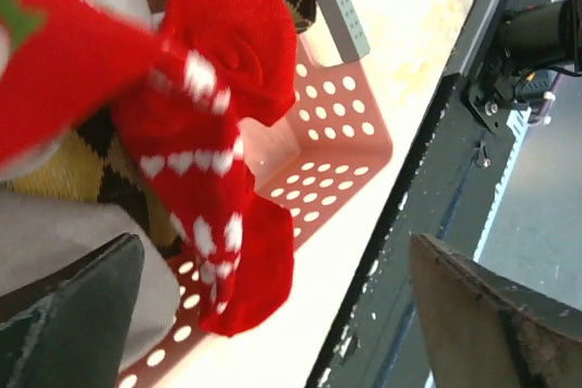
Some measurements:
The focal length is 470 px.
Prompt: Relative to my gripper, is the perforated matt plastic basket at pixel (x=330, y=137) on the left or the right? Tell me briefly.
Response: Right, I think.

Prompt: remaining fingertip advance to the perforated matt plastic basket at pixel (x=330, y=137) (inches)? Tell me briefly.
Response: 5.2 inches from the fingertips.

